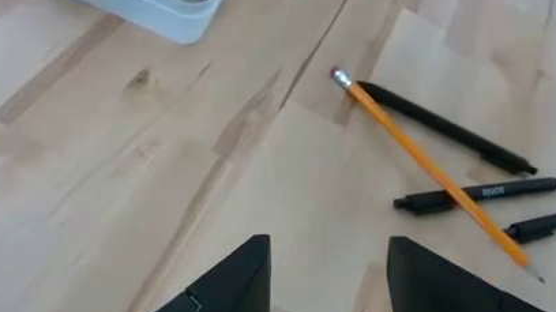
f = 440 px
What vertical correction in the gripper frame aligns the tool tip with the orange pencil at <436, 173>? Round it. down by 4 centimetres
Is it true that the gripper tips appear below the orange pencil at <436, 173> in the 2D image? yes
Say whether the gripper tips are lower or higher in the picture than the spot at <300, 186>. lower
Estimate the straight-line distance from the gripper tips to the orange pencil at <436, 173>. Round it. 19 centimetres
